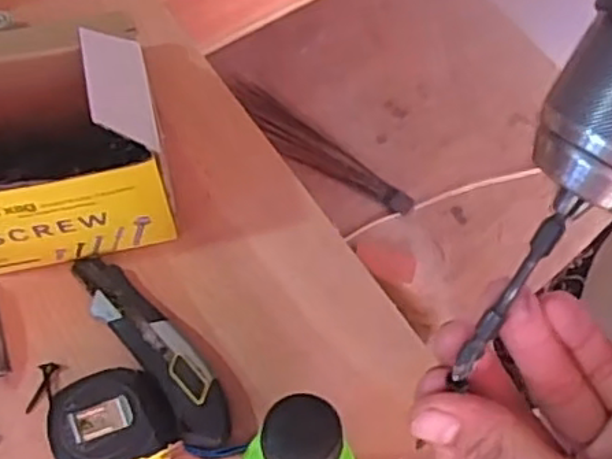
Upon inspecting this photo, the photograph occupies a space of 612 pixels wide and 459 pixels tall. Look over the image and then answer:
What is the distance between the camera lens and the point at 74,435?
440 mm

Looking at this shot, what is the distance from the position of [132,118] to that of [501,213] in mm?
1119

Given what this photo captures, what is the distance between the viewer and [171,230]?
1.759 feet

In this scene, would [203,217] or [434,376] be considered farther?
[203,217]

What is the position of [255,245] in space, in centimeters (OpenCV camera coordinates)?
(-3.5, 1.1, 54.3)

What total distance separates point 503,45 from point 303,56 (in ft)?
1.412

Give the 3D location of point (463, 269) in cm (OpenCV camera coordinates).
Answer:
(28.3, 7.1, 139.6)

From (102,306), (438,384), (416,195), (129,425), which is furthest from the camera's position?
(416,195)

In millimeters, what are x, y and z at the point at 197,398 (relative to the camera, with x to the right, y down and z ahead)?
(-65, 102, 470)

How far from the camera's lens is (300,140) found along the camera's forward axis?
1510mm

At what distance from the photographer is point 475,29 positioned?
168.9 cm

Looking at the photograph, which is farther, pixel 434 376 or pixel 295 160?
pixel 295 160

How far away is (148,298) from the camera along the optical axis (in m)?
0.521

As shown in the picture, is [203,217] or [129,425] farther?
[203,217]

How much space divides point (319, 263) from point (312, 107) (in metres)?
1.054

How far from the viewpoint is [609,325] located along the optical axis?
0.393 meters

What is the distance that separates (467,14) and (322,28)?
325mm

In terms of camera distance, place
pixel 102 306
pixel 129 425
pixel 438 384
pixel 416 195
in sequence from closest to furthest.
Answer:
pixel 438 384
pixel 129 425
pixel 102 306
pixel 416 195

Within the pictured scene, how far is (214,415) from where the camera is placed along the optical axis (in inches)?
18.41

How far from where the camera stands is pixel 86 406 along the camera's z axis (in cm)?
45.0

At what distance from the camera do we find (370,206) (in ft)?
4.762

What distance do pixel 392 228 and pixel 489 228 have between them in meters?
0.185

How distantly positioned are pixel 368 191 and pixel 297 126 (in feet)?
0.650
